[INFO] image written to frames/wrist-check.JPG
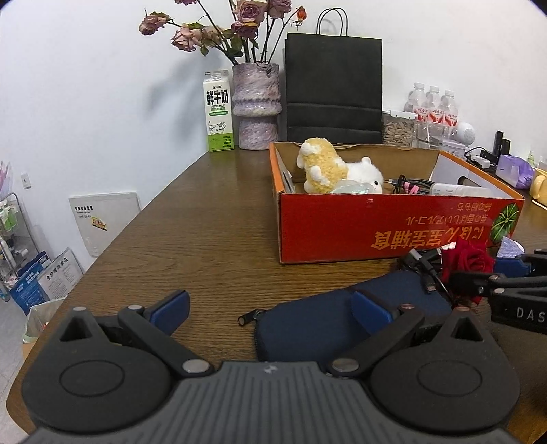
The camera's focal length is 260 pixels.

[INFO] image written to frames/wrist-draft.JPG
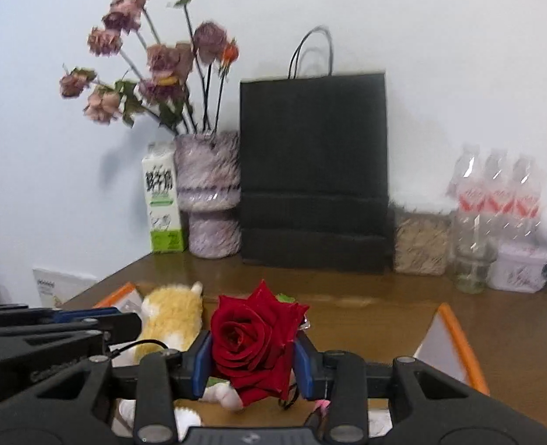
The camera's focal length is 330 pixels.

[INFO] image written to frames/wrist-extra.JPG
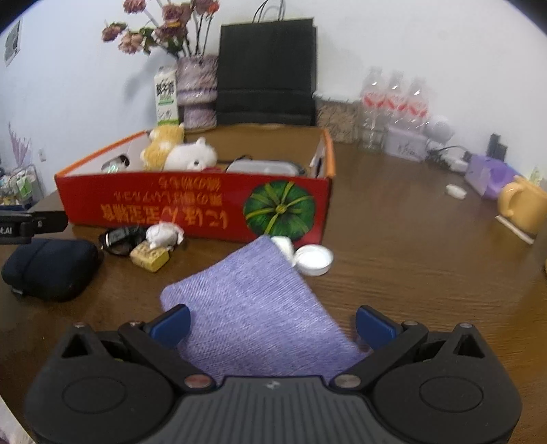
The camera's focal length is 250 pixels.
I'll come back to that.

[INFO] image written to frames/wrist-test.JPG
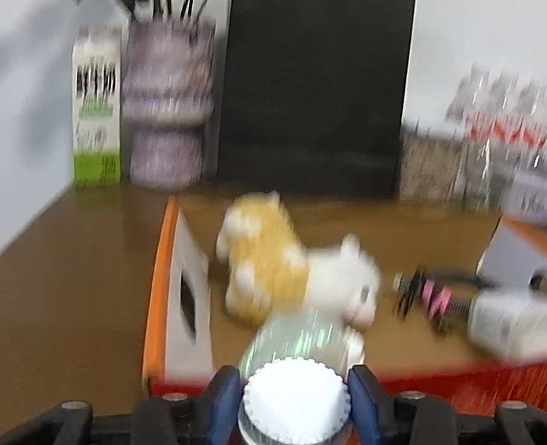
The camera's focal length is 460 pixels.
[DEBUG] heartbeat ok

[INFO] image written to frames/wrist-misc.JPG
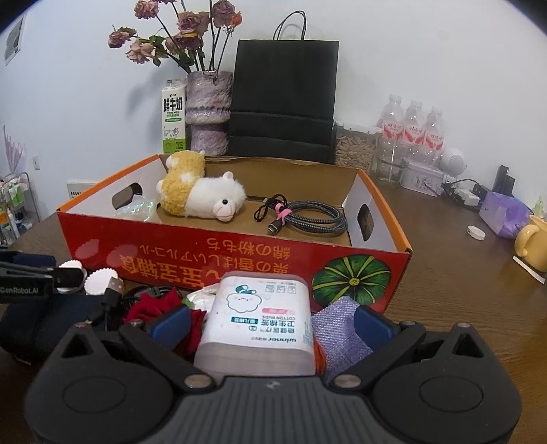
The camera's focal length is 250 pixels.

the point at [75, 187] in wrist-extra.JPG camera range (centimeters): 22.4
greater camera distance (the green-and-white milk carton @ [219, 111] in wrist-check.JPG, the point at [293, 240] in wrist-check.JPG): green-and-white milk carton @ [219, 111] in wrist-check.JPG
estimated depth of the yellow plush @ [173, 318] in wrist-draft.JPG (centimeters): 27.4
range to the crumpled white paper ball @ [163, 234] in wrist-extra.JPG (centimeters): 20.8
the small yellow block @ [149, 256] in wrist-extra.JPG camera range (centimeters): 20.0
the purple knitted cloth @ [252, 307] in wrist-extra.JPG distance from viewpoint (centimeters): 16.3
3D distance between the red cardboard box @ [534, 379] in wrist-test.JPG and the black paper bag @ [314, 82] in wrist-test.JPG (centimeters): 50.1
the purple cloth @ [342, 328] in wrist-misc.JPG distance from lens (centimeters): 16.6
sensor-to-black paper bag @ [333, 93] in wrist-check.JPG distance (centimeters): 58.1
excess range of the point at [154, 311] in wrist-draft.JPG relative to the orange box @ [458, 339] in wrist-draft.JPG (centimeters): 6.4
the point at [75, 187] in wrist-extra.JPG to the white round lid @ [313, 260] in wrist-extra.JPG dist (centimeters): 27.5
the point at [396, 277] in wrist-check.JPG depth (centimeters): 17.8
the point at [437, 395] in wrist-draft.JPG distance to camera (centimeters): 7.0
